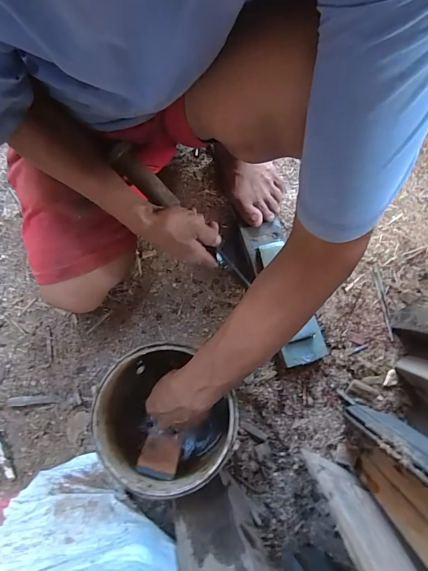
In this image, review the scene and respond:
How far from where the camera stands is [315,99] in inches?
9.33

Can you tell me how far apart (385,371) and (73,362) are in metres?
0.557

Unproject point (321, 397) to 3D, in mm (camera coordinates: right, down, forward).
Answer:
(189, 196, 600)

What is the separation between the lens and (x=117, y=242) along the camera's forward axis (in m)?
0.528

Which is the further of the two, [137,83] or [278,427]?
[278,427]

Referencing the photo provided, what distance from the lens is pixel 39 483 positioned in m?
0.537

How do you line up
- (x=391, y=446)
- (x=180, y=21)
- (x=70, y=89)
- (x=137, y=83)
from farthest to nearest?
(x=391, y=446), (x=70, y=89), (x=137, y=83), (x=180, y=21)

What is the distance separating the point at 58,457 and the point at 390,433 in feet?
1.731

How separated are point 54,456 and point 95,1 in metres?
0.631

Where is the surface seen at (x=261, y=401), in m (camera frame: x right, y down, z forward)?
(0.082, 0.201, 0.593)

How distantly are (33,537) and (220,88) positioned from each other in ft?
1.815

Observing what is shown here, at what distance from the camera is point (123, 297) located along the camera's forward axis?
0.632 meters

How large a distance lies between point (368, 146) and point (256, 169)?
0.400m

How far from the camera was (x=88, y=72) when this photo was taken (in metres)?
0.303

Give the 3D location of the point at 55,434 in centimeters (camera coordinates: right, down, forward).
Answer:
(-27.5, 25.8, 59.3)

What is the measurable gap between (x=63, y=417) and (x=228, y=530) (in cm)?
34.6

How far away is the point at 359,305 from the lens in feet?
2.078

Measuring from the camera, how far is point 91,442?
59.0 cm

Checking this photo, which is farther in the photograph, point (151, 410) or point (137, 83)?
point (151, 410)

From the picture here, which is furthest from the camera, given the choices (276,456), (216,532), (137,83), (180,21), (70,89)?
(276,456)

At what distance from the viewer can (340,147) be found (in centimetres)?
23.8

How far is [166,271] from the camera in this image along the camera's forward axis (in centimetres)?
64.3

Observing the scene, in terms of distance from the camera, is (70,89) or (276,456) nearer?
(70,89)
